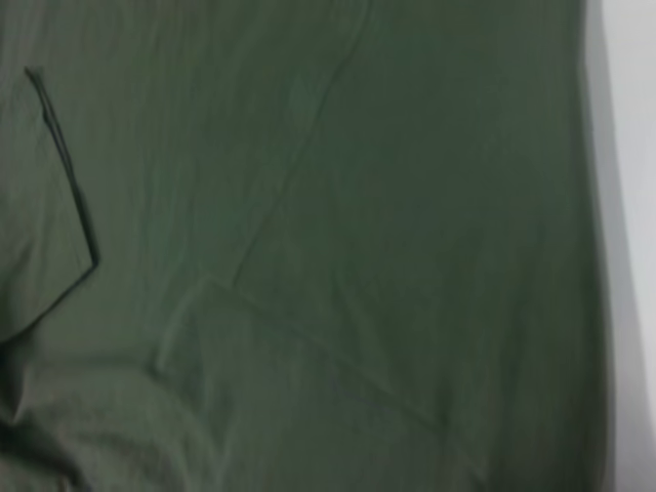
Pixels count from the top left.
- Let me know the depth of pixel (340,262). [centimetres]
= 26.1
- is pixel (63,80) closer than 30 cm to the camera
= no
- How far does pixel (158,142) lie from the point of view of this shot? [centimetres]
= 35.4
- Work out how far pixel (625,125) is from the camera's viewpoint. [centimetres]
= 19.9
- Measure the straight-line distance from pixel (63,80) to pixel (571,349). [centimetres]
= 38.2
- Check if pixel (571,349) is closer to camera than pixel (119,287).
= yes
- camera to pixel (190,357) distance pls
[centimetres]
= 31.1
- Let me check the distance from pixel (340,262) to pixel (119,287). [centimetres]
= 16.0
